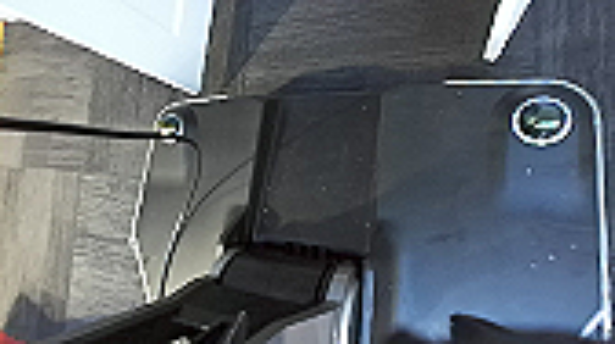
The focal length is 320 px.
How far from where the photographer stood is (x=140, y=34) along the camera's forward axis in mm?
615

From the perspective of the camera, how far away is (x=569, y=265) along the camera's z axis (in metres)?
0.33

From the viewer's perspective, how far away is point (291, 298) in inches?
13.29

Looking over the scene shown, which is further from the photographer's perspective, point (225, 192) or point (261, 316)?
point (225, 192)

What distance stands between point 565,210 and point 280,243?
0.35 m

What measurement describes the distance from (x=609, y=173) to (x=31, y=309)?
1.58m

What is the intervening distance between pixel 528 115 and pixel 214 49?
2.503 feet

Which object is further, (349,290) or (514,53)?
(514,53)

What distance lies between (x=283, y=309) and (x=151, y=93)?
0.83 m

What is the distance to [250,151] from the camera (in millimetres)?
503

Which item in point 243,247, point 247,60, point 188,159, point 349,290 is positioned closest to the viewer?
point 349,290

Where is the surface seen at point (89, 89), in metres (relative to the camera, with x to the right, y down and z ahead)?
(-0.679, -0.277, 1.033)

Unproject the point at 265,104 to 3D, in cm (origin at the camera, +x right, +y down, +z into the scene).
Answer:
(-5.4, -11.4, 51.9)

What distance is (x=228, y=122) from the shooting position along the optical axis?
53.1cm

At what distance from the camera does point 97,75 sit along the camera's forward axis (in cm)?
102.6

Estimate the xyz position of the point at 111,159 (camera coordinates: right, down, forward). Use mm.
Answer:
(-574, -48, 977)

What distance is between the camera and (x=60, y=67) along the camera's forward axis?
1098 mm

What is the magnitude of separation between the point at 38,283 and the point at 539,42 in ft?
5.00

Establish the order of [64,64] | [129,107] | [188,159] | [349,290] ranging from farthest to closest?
[64,64], [129,107], [188,159], [349,290]

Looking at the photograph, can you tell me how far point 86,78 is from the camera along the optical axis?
1.04m

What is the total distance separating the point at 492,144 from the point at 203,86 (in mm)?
733

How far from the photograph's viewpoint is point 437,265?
0.37 meters

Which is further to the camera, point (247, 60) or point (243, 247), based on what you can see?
point (247, 60)
